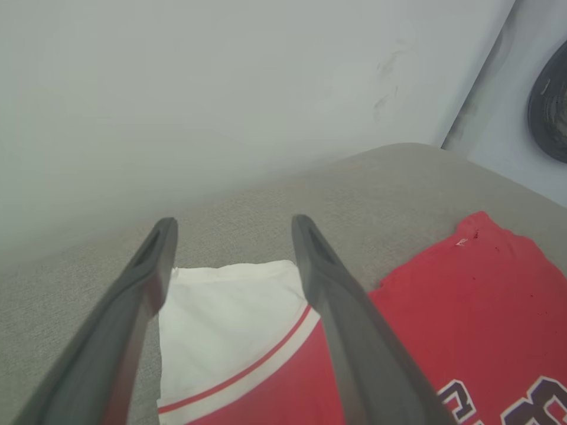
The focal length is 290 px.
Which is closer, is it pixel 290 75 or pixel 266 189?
pixel 266 189

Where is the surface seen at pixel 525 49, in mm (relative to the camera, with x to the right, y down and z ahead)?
(761, -513, 940)

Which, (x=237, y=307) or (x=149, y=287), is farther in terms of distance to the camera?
(x=237, y=307)

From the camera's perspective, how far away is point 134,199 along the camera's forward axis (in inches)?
18.95

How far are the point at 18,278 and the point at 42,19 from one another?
0.293 metres

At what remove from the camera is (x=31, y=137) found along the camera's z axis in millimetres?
338

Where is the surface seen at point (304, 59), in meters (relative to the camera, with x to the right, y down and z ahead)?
(0.040, -0.291, 0.544)

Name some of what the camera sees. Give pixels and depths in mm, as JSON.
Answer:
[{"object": "pale wall", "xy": [166, 88], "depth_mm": 416}]

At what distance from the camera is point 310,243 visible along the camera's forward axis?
0.301ft

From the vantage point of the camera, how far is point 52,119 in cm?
34.3

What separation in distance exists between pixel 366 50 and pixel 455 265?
0.505 metres

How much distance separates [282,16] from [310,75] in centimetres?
13.0

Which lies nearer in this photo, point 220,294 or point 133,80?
point 220,294

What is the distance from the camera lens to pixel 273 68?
20.17 inches

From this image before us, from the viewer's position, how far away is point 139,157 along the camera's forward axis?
446 mm

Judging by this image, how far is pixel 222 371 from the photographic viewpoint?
22.0 centimetres

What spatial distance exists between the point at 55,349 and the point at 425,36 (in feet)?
3.043

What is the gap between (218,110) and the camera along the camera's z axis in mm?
490
